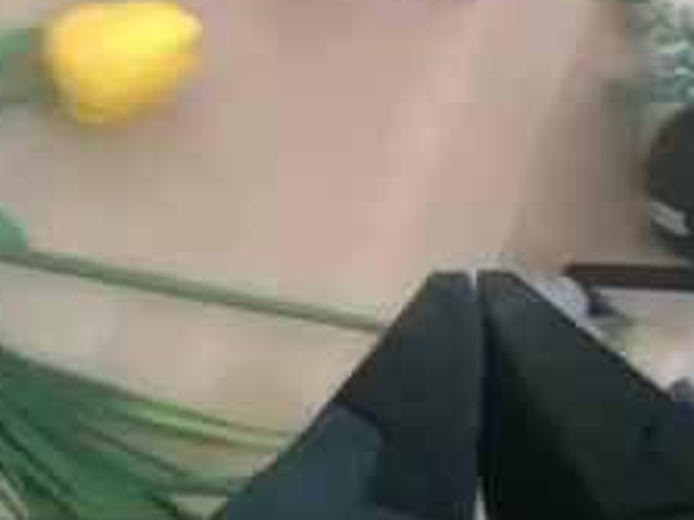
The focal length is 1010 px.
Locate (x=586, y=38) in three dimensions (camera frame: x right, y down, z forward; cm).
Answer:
(10.6, -9.8, 43.6)

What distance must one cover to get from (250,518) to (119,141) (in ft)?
0.872

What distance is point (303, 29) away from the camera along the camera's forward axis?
352 mm

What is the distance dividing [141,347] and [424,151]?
13.2 centimetres

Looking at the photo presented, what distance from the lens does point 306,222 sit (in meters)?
0.353

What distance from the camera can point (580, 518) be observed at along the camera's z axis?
7.0 centimetres

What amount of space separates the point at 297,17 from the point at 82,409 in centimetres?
14.9

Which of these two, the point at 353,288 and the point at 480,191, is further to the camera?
the point at 480,191

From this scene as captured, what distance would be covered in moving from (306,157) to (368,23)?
0.189 feet

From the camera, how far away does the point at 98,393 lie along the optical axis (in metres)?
0.307

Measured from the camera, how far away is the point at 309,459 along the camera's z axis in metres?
0.068

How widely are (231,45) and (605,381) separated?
0.902 feet

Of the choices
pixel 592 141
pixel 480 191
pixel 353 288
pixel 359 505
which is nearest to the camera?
pixel 359 505

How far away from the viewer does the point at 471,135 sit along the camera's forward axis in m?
0.397

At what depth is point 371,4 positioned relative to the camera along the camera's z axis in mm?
369

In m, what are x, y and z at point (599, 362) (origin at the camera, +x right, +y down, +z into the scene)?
(0.020, 0.008, 0.082)

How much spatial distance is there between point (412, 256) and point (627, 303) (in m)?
0.122

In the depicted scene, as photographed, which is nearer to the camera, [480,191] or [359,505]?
[359,505]

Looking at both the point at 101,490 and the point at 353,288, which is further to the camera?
the point at 353,288

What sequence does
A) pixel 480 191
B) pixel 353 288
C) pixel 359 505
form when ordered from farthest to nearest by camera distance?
pixel 480 191 > pixel 353 288 > pixel 359 505

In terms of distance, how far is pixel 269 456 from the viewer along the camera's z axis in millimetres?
346

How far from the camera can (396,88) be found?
37.6cm

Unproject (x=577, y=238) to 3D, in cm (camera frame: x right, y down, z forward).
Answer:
(9.9, -1.0, 43.1)
